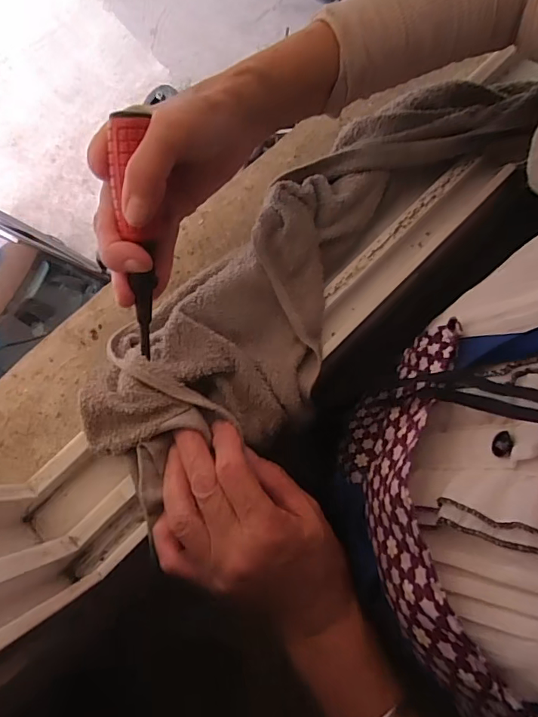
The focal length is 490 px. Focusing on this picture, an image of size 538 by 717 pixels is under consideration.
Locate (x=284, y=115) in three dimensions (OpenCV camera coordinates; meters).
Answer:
(0.010, -0.156, 0.309)

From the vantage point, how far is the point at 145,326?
1.013 ft

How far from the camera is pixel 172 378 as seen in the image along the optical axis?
1.030 ft

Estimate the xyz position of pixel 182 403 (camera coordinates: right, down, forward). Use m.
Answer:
(-0.056, 0.029, 0.315)

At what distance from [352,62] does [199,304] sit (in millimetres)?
179

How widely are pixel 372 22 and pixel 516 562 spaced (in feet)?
0.969

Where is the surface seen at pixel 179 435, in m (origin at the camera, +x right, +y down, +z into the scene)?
(-0.056, 0.047, 0.308)

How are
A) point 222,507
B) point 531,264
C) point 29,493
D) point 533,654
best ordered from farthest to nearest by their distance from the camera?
1. point 29,493
2. point 222,507
3. point 531,264
4. point 533,654

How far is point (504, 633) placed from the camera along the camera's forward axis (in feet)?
0.711

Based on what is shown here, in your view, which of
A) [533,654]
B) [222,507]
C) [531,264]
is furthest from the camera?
[222,507]

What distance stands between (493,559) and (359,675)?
130 mm

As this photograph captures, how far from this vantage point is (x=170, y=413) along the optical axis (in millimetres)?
315

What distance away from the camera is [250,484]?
0.287m

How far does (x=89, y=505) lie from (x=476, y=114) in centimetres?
39.5

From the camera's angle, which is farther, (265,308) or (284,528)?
(265,308)

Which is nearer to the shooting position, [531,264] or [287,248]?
[531,264]

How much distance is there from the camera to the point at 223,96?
27.3 cm

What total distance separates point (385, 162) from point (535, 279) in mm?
155

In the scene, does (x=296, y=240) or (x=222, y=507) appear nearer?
(x=222, y=507)

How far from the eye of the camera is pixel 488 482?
0.233m

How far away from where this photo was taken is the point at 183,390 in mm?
316

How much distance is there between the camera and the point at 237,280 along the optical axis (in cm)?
34.1

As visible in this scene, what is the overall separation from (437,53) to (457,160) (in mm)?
82
